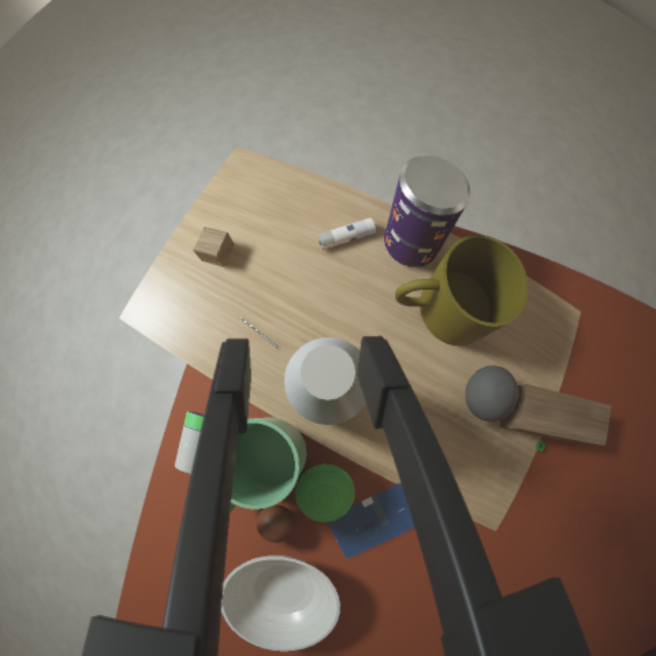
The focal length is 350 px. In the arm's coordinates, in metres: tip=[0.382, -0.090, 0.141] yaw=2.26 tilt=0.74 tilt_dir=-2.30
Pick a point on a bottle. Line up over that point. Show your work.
Bottle: pixel (324, 381)
Spot straight below the gripper: (313, 376)
Gap right in the picture ~ 0.006 m
Gap up in the picture ~ -0.002 m
Picture right, in the arm's axes = (cos(yaw), sin(yaw)) = (cos(2.26), sin(2.26)) = (-0.636, 0.772)
Picture up, in the arm's axes = (-sin(yaw), cos(yaw)) = (-0.772, -0.636)
Move = gap right * picture right + gap up * picture up = 0.006 * (-0.636, 0.772) + (-0.002) * (-0.772, -0.636) = (-0.002, 0.006) m
Target = tip + move = (0.382, -0.090) + (-0.002, 0.006) = (0.380, -0.084) m
Distance to move = sqrt((-0.002)**2 + 0.006**2) = 0.006 m
Already lined up (within 0.02 m)? 0.006 < 0.02, so yes
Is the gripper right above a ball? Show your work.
Ball: pixel (324, 492)
Spot straight below the gripper: (313, 376)
Gap right in the picture ~ 0.002 m
Gap up in the picture ~ -0.091 m
Picture right, in the arm's axes = (cos(yaw), sin(yaw)) = (cos(2.26), sin(2.26)) = (-0.636, 0.772)
Picture up, in the arm's axes = (-sin(yaw), cos(yaw)) = (-0.772, -0.636)
Move = gap right * picture right + gap up * picture up = 0.002 * (-0.636, 0.772) + (-0.091) * (-0.772, -0.636) = (0.069, 0.059) m
Target = tip + move = (0.382, -0.090) + (0.069, 0.059) = (0.451, -0.031) m
Distance to move = sqrt(0.069**2 + 0.059**2) = 0.091 m
Lined up (within 0.02 m)? 0.091 >= 0.02, so no
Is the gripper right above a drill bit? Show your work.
Drill bit: pixel (260, 334)
Spot straight below the gripper: (313, 376)
Gap right in the picture ~ -0.062 m
Gap up in the picture ~ 0.066 m
Picture right, in the arm's axes = (cos(yaw), sin(yaw)) = (cos(2.26), sin(2.26)) = (-0.636, 0.772)
Picture up, in the arm's axes = (-sin(yaw), cos(yaw)) = (-0.772, -0.636)
Move = gap right * picture right + gap up * picture up = -0.062 * (-0.636, 0.772) + 0.066 * (-0.772, -0.636) = (-0.012, -0.090) m
Target = tip + move = (0.382, -0.090) + (-0.012, -0.090) = (0.370, -0.180) m
Distance to move = sqrt((-0.012)**2 + (-0.090)**2) = 0.091 m
Lined up (within 0.02 m)? 0.091 >= 0.02, so no
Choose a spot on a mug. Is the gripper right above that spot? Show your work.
Mug: pixel (267, 462)
Spot straight below the gripper: (313, 376)
Gap right in the picture ~ -0.056 m
Gap up in the picture ~ -0.070 m
Picture right, in the arm's axes = (cos(yaw), sin(yaw)) = (cos(2.26), sin(2.26)) = (-0.636, 0.772)
Picture up, in the arm's axes = (-sin(yaw), cos(yaw)) = (-0.772, -0.636)
Move = gap right * picture right + gap up * picture up = -0.056 * (-0.636, 0.772) + (-0.070) * (-0.772, -0.636) = (0.090, 0.001) m
Target = tip + move = (0.382, -0.090) + (0.090, 0.001) = (0.472, -0.089) m
Distance to move = sqrt(0.090**2 + 0.001**2) = 0.090 m
Lined up (within 0.02 m)? 0.090 >= 0.02, so no
